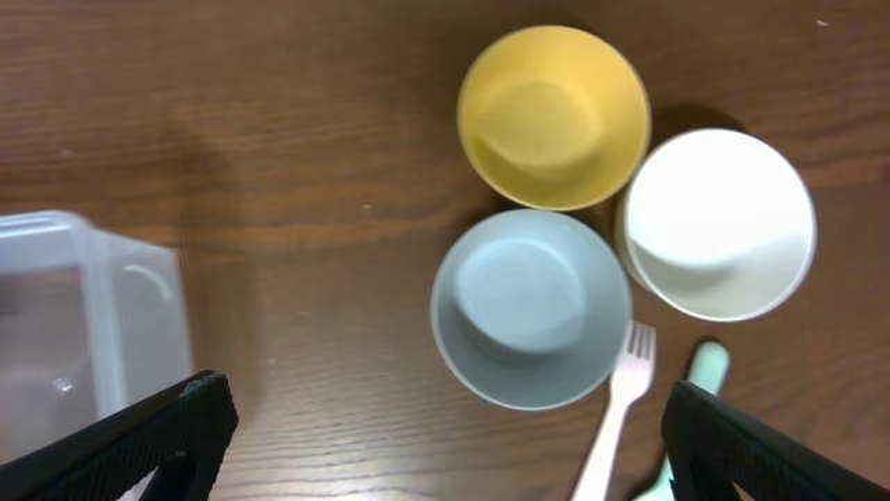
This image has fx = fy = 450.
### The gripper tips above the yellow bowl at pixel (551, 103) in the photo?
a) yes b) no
b

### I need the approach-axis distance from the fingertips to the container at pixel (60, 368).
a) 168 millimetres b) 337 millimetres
a

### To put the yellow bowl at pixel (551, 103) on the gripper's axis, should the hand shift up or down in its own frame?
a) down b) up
b

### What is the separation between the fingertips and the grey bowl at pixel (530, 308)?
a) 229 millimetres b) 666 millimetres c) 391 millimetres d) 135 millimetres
a

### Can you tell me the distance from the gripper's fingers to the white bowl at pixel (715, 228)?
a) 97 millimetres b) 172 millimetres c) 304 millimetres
c

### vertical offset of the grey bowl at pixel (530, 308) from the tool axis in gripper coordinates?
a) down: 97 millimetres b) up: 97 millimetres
a

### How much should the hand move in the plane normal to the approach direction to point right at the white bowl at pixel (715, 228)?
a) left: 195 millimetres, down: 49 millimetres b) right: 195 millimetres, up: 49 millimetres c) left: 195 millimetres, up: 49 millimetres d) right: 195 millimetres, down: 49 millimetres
d

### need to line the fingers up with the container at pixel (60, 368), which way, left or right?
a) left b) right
a

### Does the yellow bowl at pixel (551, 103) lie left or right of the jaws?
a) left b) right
b

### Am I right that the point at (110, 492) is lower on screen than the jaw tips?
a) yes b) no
a

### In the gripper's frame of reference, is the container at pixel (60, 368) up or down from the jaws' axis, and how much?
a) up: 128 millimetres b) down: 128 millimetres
b

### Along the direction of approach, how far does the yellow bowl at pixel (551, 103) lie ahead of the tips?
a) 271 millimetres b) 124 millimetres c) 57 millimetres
a

